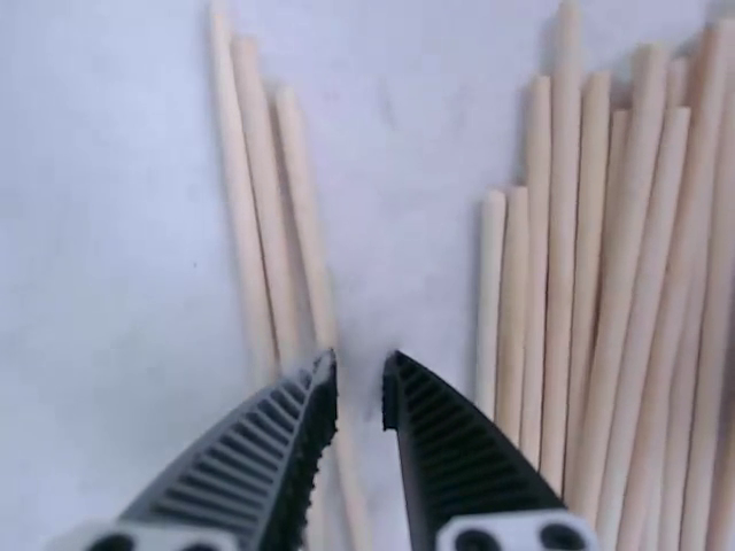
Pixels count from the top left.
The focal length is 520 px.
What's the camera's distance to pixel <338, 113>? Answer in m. 0.135 meters
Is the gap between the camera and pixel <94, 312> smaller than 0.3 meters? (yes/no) yes
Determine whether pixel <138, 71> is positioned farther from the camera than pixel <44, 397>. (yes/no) no
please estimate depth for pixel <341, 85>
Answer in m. 0.133 meters
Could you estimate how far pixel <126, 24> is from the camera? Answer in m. 0.126 meters
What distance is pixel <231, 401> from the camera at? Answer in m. 0.154 meters
